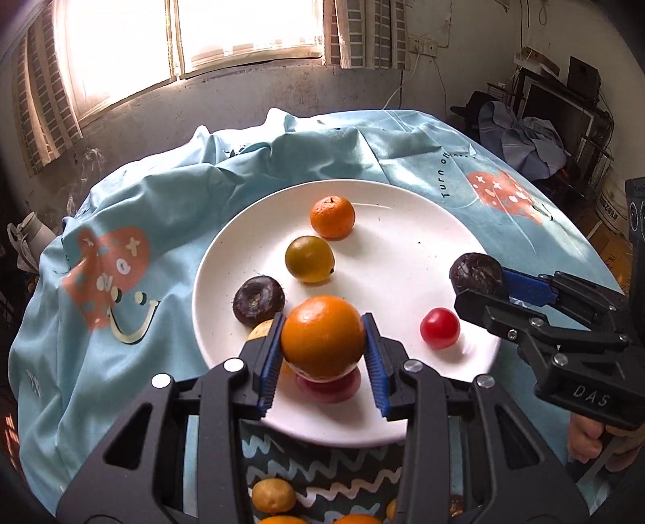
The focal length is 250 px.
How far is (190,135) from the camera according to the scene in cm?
79.5

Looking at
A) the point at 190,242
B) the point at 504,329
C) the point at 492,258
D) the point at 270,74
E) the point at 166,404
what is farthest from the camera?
the point at 270,74

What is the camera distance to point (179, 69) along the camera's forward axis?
57.1 centimetres

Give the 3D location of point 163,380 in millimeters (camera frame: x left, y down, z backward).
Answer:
(54, 42, -63)

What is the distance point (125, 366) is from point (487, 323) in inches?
10.25

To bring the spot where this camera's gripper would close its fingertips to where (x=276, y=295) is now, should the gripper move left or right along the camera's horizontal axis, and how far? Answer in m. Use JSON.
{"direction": "left", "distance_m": 0.034}

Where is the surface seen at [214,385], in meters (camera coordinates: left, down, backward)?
(0.034, 0.041, -0.065)

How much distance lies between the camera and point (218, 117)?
2.599 ft

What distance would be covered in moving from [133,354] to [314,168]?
0.300 m

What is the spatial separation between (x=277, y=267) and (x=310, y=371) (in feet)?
0.470

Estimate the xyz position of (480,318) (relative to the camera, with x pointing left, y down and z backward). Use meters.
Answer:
(-0.085, 0.034, -0.111)

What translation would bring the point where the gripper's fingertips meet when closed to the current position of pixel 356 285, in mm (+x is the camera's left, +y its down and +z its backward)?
(-30, -9, -82)

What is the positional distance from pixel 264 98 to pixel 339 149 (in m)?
0.709

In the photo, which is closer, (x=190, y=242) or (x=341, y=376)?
(x=341, y=376)

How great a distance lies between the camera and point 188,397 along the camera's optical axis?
64 millimetres

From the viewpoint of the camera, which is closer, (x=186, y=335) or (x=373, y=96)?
(x=186, y=335)

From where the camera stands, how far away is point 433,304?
0.645ft

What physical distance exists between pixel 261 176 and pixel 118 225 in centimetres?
18.8

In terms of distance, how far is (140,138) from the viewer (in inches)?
27.63

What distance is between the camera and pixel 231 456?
0.040 metres

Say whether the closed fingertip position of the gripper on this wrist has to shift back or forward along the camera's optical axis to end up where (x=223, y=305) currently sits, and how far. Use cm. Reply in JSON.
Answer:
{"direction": "forward", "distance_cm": 5.7}

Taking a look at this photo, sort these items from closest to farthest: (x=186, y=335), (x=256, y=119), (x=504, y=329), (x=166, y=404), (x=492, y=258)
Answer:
(x=166, y=404) → (x=504, y=329) → (x=492, y=258) → (x=186, y=335) → (x=256, y=119)

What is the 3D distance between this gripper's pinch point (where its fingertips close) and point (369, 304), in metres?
0.080

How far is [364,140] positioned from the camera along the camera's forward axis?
33.9 cm

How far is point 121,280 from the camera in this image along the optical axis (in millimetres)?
190

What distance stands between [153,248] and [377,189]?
26.7 centimetres

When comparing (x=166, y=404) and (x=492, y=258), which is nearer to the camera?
(x=166, y=404)
